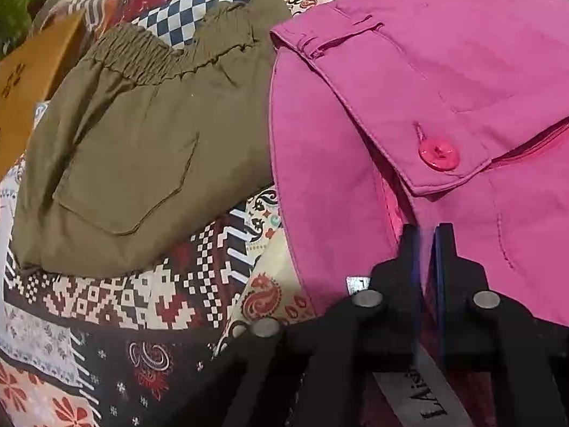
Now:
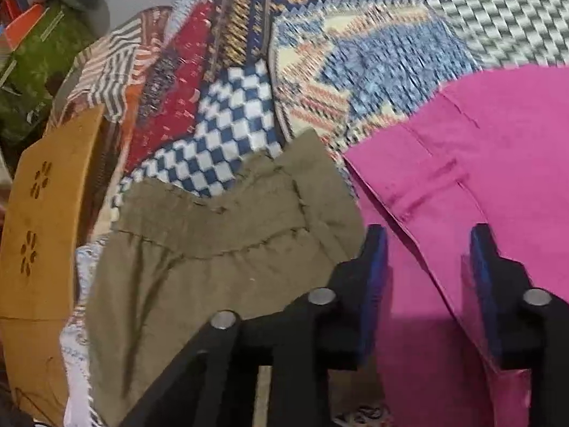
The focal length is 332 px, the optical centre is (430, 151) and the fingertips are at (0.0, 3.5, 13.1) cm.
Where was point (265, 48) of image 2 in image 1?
out of view
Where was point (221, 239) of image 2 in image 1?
[175, 67]
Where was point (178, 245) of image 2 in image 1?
[134, 73]
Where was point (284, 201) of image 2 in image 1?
[239, 28]
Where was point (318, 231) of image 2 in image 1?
[263, 48]
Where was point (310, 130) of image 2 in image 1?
out of view
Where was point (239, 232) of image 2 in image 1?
[192, 58]
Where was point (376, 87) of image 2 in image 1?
out of view
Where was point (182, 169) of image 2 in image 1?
[152, 31]
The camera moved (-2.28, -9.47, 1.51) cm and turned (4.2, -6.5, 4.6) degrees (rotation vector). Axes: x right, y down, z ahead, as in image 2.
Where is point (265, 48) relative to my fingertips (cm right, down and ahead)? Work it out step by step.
In image 1: out of view, so can't triangulate
Depth by eye ≈ 28.8 cm
Right of the camera ≈ -16.3 cm
Down from the camera ≈ -10.2 cm
From the fingertips = (right, down, depth) − fingertips = (-16.3, -10.2, 28.8) − (0.0, 3.5, 13.1) = (-16.3, -13.7, 15.7) cm
Between the fingers? no
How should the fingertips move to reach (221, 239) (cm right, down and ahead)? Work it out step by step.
In image 1: (175, 67)
Lens distortion: too large to triangulate
Depth by eye ≈ 19.3 cm
Right of the camera ≈ -14.6 cm
Down from the camera ≈ 6.2 cm
From the fingertips = (right, down, depth) − fingertips = (-14.6, 6.2, 19.3) − (0.0, 3.5, 13.1) = (-14.6, 2.7, 6.2) cm
Between the fingers? no
